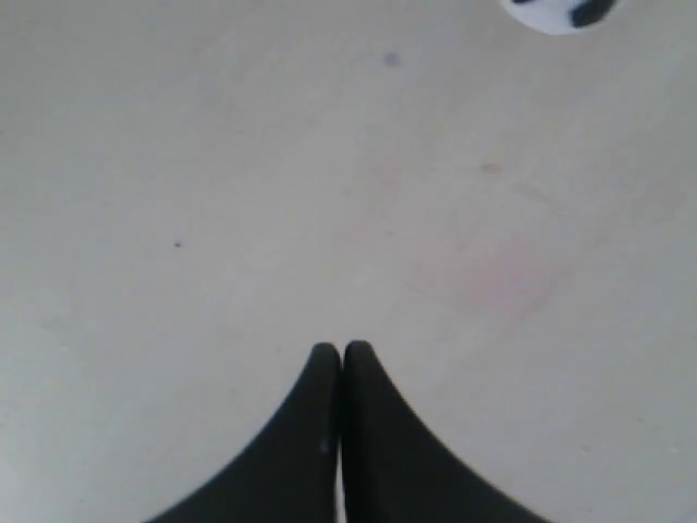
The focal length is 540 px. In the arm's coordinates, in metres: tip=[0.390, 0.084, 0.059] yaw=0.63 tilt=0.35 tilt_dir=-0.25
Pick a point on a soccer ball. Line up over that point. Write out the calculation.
Soccer ball: pixel (552, 16)
Going straight down, the gripper lands at: (297, 216)
Offset right in the image ≈ 0.057 m
Offset up in the image ≈ 0.066 m
Image right, in the arm's axes = (cos(yaw), sin(yaw)) = (cos(0.63), sin(0.63)) = (0.808, 0.589)
Image up, in the arm's axes = (-sin(yaw), cos(yaw)) = (-0.589, 0.808)
Move = offset right · image right + offset up · image up = 0.057 · (0.808, 0.589) + 0.066 · (-0.589, 0.808) = (0.007, 0.087) m
Goal = tip + move = (0.390, 0.084) + (0.007, 0.087) = (0.397, 0.171) m
Length of the move = √(0.007² + 0.087²) = 0.087 m
Lined up to begin with (within 0.02 m)? 0.087 ≥ 0.02, so no
